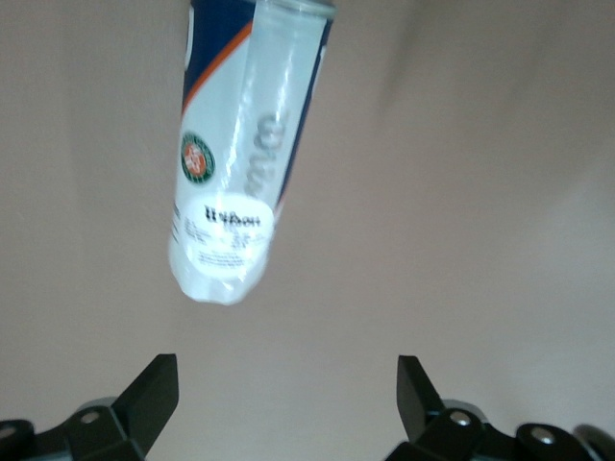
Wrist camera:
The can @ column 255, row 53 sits 15 centimetres from the gripper's fingertips.
